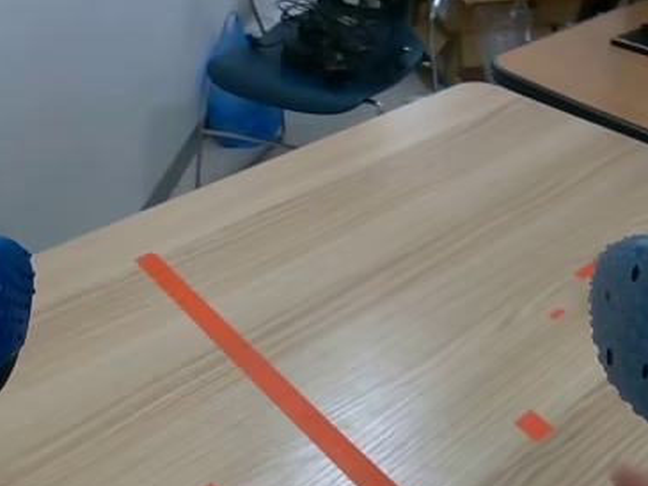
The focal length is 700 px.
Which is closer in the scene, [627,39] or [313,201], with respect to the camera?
[313,201]

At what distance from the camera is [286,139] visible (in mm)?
2196

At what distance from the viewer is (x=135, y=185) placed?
1726 millimetres

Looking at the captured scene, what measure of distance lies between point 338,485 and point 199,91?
1.728 metres

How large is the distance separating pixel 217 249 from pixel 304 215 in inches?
3.72

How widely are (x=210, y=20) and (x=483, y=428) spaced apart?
174.9 centimetres

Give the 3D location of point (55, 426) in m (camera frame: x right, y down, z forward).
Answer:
(-0.181, 0.125, 0.457)

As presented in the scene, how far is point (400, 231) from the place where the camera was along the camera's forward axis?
0.650 m

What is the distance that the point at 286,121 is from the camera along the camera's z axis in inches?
86.23

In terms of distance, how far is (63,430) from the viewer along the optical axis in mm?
455

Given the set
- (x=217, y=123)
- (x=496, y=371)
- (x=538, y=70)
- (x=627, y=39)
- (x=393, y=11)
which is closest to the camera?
(x=496, y=371)

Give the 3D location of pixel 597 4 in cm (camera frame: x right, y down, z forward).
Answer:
(89.9, -79.2, 238.5)

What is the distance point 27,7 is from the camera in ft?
3.756

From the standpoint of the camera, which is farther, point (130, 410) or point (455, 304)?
point (455, 304)

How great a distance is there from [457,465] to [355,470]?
0.211ft

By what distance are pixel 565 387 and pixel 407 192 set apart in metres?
0.263

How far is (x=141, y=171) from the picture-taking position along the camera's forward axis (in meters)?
1.734

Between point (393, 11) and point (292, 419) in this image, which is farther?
point (393, 11)

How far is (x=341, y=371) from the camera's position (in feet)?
1.674

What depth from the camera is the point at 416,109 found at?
853 millimetres

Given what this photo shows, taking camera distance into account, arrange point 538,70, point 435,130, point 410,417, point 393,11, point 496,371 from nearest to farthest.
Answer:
point 410,417 < point 496,371 < point 435,130 < point 538,70 < point 393,11

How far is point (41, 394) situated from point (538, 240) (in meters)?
0.440

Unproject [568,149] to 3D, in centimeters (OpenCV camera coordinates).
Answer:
(26.3, -10.1, 78.0)
